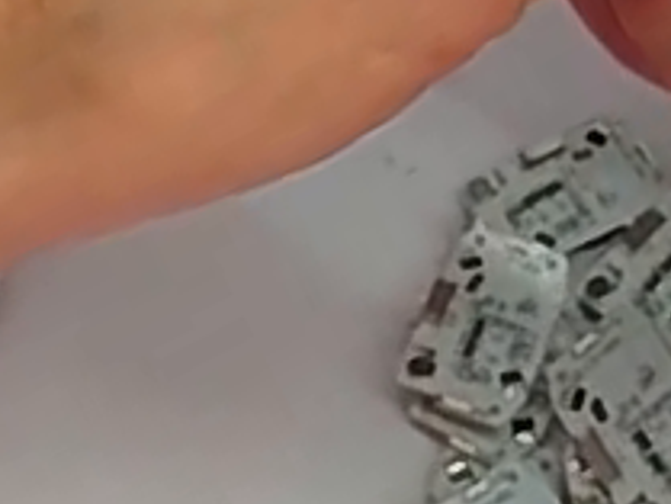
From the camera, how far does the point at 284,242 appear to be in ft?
0.867

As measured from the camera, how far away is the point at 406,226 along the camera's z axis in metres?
0.265

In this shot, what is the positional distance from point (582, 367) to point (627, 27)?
0.153 feet

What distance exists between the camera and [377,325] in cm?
26.0

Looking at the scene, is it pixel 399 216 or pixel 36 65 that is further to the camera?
pixel 399 216

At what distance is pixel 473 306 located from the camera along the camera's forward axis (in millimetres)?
250

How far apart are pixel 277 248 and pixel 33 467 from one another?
46 millimetres

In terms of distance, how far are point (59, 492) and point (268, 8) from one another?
0.333 feet

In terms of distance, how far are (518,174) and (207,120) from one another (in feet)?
0.324

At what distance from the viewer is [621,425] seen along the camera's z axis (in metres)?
0.232

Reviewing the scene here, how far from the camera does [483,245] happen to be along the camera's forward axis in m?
0.257

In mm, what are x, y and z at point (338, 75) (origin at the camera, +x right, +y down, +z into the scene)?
(0, -17, 175)

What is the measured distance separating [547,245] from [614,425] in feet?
0.118

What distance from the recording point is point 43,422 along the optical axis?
256 mm

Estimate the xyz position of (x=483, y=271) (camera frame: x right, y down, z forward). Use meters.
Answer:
(0.021, 0.003, 0.254)

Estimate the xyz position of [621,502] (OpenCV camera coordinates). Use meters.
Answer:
(0.037, 0.032, 0.230)

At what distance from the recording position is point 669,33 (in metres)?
0.219

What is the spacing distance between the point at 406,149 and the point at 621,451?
0.062 meters

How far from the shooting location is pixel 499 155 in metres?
0.268
